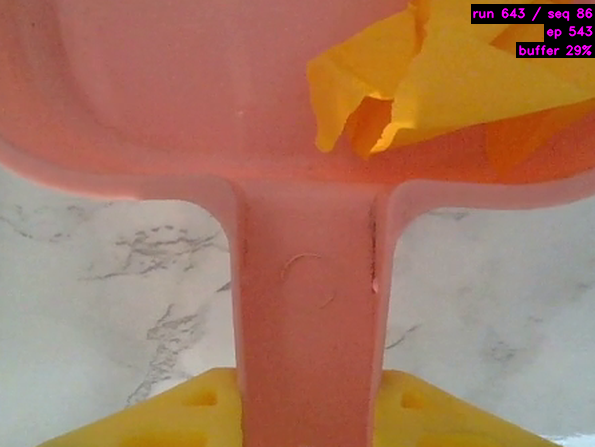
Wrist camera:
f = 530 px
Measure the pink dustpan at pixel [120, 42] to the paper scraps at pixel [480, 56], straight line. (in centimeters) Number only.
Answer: 7.9
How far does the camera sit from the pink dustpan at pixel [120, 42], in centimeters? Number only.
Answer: 11.7
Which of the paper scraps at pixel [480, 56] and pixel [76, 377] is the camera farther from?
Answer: pixel [76, 377]
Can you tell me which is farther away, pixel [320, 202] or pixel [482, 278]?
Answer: pixel [482, 278]
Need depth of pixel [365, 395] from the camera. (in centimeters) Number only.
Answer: 8.6
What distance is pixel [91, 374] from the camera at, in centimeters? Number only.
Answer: 16.9
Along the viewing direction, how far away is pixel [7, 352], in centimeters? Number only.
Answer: 17.1
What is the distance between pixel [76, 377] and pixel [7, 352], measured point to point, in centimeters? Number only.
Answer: 2.5
